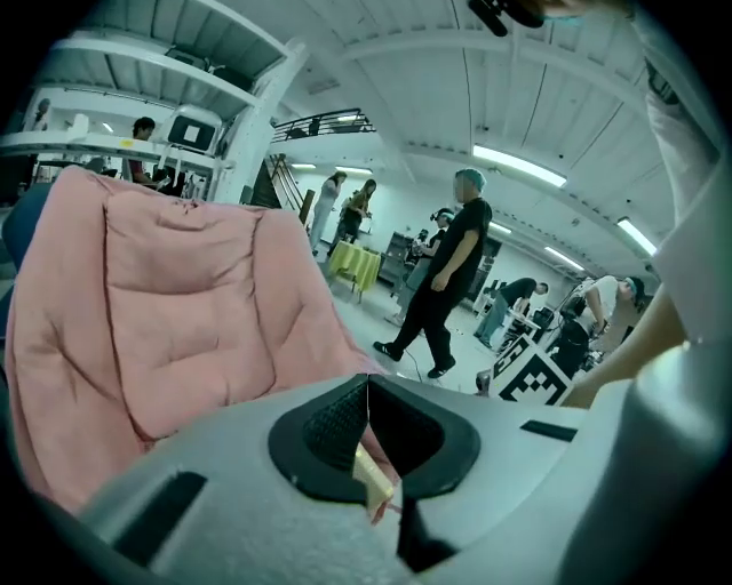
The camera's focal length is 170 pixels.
1. depth from camera for the surface at (459, 330)
Roughly 2.88 m
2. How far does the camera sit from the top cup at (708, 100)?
Not visible
3. Depth estimate for the glossy floor at (374, 322), please.
Roughly 2.07 m
